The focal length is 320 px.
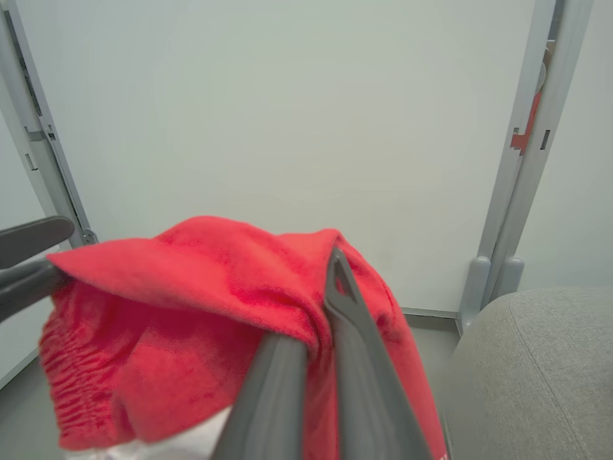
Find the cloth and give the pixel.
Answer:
(188, 300)

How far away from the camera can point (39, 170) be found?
64.9cm

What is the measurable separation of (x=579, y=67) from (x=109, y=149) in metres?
0.916

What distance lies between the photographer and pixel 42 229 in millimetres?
137

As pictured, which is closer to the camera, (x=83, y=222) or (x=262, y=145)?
(x=262, y=145)

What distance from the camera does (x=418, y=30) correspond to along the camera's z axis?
19.83 inches

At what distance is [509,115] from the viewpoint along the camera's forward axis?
53.5cm

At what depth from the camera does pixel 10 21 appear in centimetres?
58.1

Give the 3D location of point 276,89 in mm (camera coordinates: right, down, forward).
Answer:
(-56, -262, 584)

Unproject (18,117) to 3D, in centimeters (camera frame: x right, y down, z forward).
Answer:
(-56.5, -22.0, 59.8)

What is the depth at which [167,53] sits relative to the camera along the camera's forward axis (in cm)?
58.8

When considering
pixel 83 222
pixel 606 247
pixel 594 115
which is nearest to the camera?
pixel 594 115

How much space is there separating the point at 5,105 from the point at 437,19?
791 millimetres

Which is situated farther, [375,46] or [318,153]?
[318,153]

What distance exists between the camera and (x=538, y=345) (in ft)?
1.078

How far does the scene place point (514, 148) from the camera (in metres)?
0.558

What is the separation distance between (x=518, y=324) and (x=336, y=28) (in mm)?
519

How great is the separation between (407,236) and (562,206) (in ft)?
0.961
